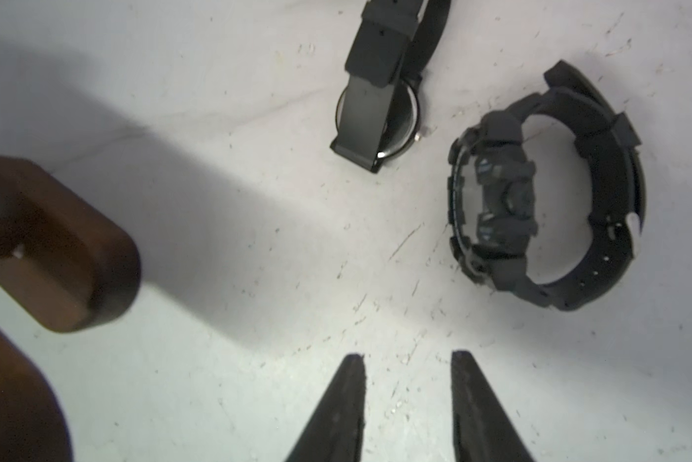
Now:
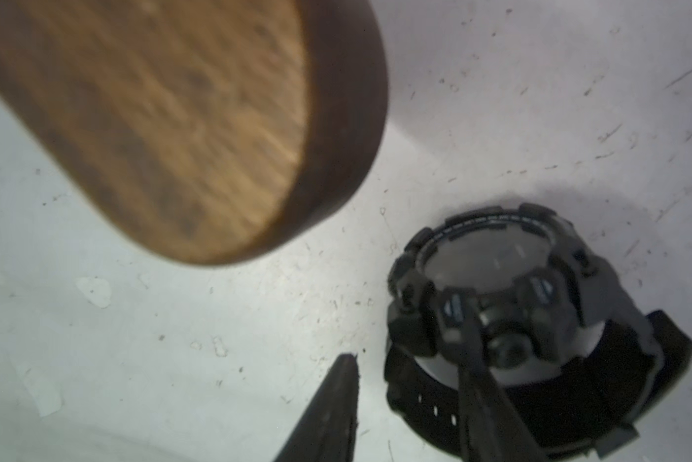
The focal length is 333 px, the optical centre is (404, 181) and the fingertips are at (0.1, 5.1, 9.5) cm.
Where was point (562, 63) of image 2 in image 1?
[318, 258]
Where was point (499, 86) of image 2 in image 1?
[281, 285]
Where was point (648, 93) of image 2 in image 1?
[379, 266]
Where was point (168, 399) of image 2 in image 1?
out of view
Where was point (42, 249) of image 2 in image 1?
out of view
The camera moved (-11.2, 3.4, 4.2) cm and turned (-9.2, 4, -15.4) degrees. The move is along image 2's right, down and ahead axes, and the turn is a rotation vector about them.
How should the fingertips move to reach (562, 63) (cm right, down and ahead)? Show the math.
Same point in image 1: (318, 258)
Lens distortion: small
With the camera's turn undone = (318, 258) rotated by (9.2, -4, 15.4) degrees = (284, 176)
Shift in x = 284 - 562 = -278 px
Pixels from centre = 284 - 404 = -120 px
Depth = (focal length * move right - pixels from centre * move ahead) / shift = (333 * (-11.2) - (-120) * 4.2) / (-278) = (-3729.6 - (-504)) / (-278) = -3225.6 / (-278) = 11.6 cm
Right of the camera ≈ 5.5 cm
Down from the camera ≈ -3.8 cm
From the fingertips = (right, down, depth) - fingertips = (5.5, -3.8, 11.6) - (0.1, 5.1, 9.5) = (5.4, -8.9, 2.1) cm
Between the fingers? no
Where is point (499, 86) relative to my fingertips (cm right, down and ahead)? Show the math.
Same point in image 1: (281, 285)
Lens distortion: small
With the camera's turn undone = (281, 285) rotated by (9.2, -4, 15.4) degrees = (242, 193)
Shift in x = 242 - 499 = -257 px
Pixels from centre = 242 - 404 = -162 px
Depth = (focal length * move right - pixels from centre * move ahead) / shift = (333 * (-11.2) - (-162) * 4.2) / (-257) = (-3729.6 - (-680.4)) / (-257) = -3049.2 / (-257) = 11.9 cm
Right of the camera ≈ 3.4 cm
Down from the camera ≈ -3.2 cm
From the fingertips = (right, down, depth) - fingertips = (3.4, -3.2, 11.9) - (0.1, 5.1, 9.5) = (3.3, -8.3, 2.4) cm
Between the fingers? no
